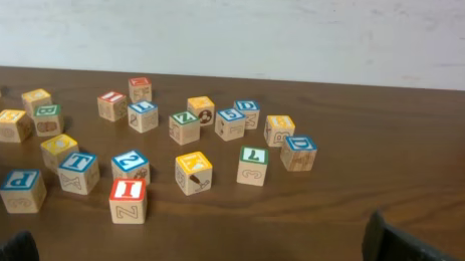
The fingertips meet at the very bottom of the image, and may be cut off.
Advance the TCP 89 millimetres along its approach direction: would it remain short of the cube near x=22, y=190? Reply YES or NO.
YES.

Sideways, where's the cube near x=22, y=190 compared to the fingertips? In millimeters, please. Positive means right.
-158

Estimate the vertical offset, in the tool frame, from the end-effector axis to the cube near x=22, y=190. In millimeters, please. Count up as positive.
-93

